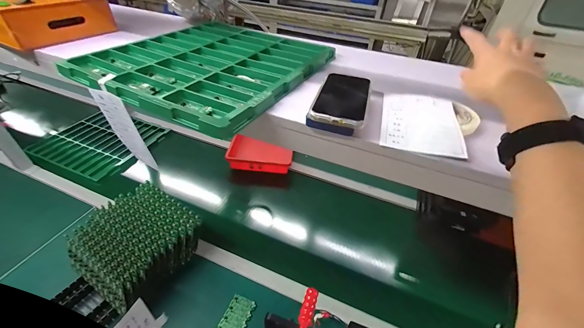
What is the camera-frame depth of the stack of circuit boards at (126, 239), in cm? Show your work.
Edge pixels: (86, 281), (181, 202)
Real size across the line of sight ≈ 30.4 cm
Apparent size = sqrt((181 - 86)^2 + (281 - 202)^2) = 124 px
Focal length ≈ 260 px
Distance from the camera = focal length * real size / apparent size = 260 * 30.4 / 124 = 63.7 cm
